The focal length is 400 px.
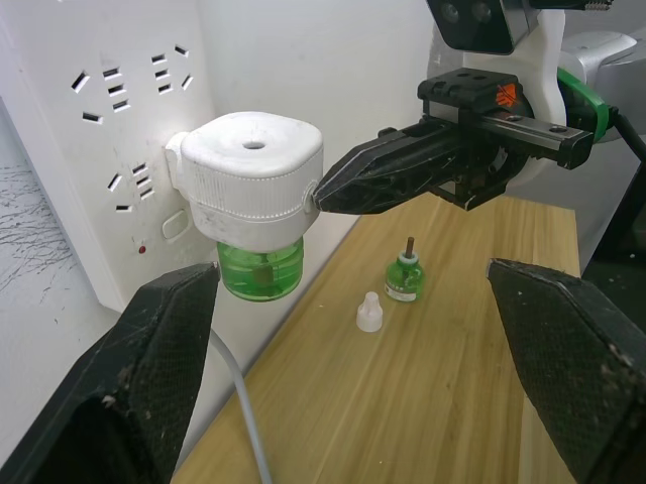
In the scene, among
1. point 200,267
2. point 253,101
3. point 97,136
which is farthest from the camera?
point 253,101

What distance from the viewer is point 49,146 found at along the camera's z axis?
14.3 centimetres

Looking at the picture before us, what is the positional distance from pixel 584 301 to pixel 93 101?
0.567 ft

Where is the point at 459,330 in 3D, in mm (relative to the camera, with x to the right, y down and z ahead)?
(148, 94, 425)

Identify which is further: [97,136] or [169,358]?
[97,136]

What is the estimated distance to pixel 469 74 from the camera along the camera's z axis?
182 mm

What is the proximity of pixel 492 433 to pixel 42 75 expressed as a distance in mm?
382

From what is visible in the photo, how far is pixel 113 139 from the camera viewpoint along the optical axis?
0.546ft

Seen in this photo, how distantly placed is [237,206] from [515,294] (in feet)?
0.336

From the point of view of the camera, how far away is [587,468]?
0.067 metres

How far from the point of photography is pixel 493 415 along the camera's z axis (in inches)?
13.67

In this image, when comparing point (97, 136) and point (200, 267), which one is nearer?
point (200, 267)

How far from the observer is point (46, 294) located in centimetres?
18.8

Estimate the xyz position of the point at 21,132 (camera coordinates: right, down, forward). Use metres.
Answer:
(-0.108, -0.040, 0.142)

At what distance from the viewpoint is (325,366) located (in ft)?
1.295

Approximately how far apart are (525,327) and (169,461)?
7.5 centimetres

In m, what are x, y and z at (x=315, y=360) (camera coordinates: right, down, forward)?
(-0.006, 0.119, 0.401)

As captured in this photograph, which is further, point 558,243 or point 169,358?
point 558,243

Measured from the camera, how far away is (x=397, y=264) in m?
0.455

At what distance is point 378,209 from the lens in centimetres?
16.6

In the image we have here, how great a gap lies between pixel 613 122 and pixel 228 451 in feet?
1.141

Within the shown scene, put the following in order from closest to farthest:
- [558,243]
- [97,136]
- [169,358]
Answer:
[169,358] < [97,136] < [558,243]
